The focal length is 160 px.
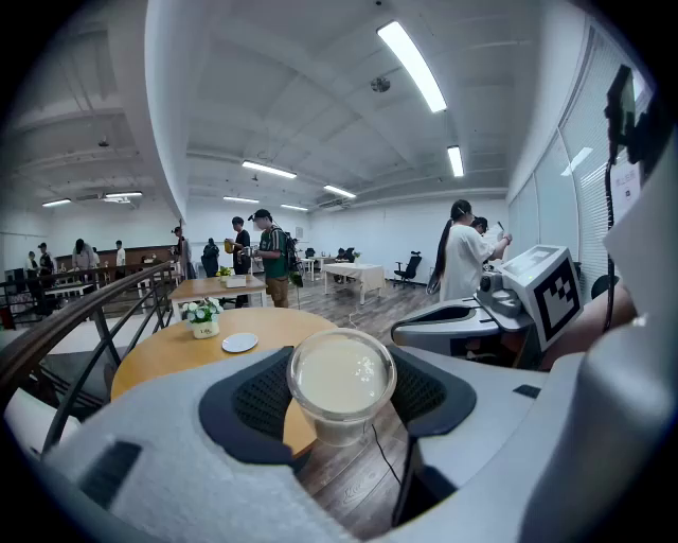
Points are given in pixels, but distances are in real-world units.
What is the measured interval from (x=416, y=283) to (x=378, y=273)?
83.61 inches

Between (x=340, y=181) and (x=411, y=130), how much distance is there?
9.940 ft

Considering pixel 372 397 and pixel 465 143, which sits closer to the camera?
pixel 372 397

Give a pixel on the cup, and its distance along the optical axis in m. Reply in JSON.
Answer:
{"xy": [341, 373], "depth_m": 0.077}

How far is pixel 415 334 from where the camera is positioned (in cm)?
14.5

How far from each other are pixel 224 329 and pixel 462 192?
209.07 inches

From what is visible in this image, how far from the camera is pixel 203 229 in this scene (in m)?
4.68

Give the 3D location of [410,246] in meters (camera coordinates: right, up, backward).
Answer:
(2.274, 0.726, -4.800)

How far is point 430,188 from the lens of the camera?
12.913 ft

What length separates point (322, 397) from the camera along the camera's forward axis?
0.07 meters

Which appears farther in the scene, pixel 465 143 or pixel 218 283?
pixel 465 143

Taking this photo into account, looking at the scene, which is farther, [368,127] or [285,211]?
[285,211]

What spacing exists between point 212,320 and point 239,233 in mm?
2730

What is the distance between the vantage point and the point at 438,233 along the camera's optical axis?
4241 mm

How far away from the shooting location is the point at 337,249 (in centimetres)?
666.4

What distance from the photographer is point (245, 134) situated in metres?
2.43

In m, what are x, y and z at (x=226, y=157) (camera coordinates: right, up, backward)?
(-2.695, 2.688, -2.905)

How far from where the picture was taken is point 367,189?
199.16 inches
